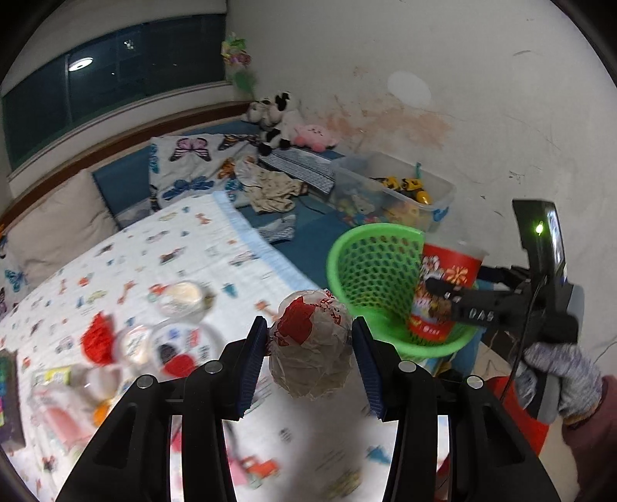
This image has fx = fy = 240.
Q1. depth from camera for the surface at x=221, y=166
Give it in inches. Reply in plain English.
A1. It's roughly 42.3 inches from the lens.

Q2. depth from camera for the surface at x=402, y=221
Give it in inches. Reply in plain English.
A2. It's roughly 29.5 inches from the lens.

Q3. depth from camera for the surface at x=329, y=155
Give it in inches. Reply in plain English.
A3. It's roughly 43.7 inches from the lens.

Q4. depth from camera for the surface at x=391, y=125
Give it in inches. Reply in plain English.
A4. It's roughly 34.1 inches from the lens.

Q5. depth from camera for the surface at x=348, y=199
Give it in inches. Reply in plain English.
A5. It's roughly 35.5 inches from the lens.

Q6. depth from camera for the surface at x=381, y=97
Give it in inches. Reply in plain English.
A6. It's roughly 32.3 inches from the lens.

